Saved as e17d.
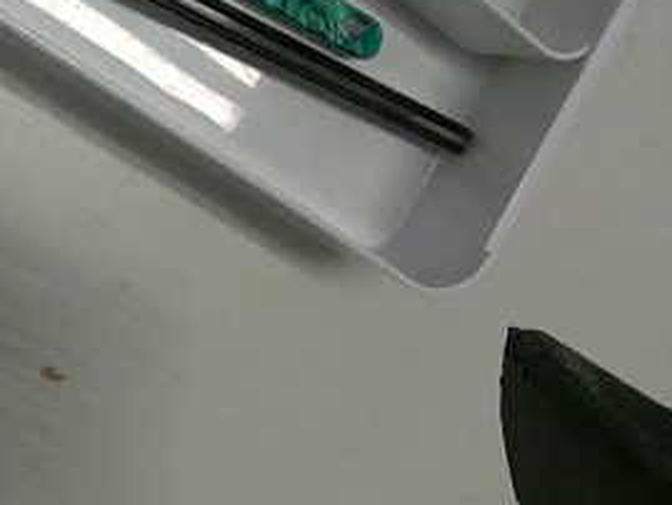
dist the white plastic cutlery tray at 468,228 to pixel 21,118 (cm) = 12.4
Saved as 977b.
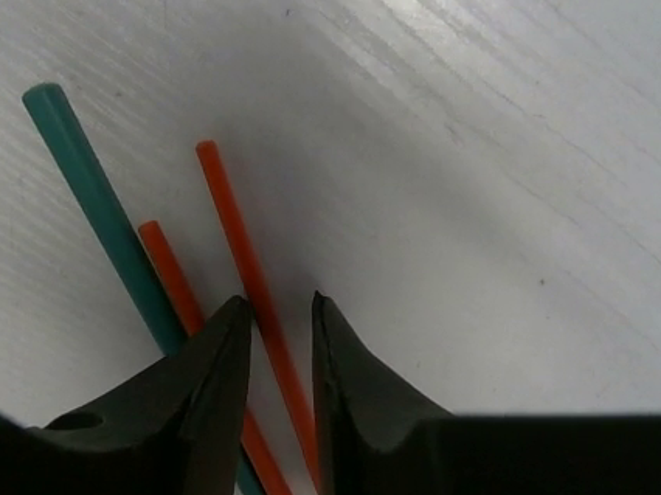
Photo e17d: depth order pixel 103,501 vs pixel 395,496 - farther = pixel 395,496
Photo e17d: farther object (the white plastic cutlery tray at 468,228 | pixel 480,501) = pixel 480,501
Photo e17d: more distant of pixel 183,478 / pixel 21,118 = pixel 183,478
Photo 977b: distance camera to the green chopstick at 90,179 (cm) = 13.5
